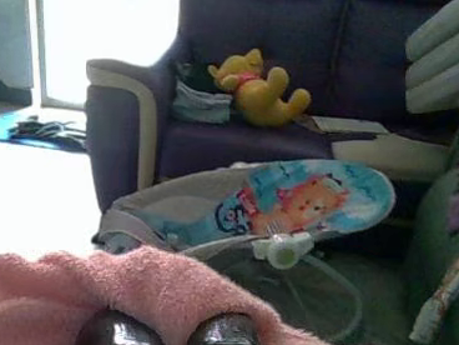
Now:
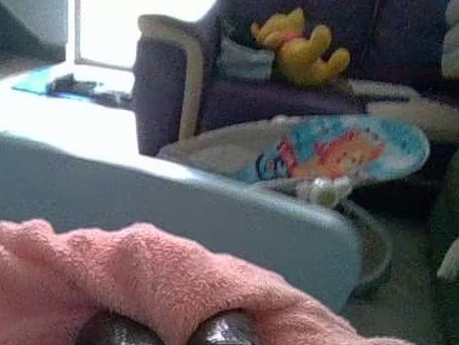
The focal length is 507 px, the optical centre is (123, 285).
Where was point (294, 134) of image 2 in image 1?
[255, 180]
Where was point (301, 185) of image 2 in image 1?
[257, 242]
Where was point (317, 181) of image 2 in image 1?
[275, 237]
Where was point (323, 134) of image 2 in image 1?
[285, 180]
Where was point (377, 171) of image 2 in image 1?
[340, 222]
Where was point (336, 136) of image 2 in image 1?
[298, 182]
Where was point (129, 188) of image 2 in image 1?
out of view
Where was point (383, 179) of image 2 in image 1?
[347, 231]
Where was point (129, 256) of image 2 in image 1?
moved
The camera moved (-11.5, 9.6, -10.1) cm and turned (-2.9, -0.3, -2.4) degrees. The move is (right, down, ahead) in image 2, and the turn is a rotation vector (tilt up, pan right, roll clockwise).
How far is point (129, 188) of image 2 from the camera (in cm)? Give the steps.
In image 1: out of view, so can't triangulate
Estimated depth ≈ 37.5 cm
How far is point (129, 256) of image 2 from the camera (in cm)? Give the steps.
In image 1: it moved, so can't triangulate
Estimated depth ≈ 9.5 cm
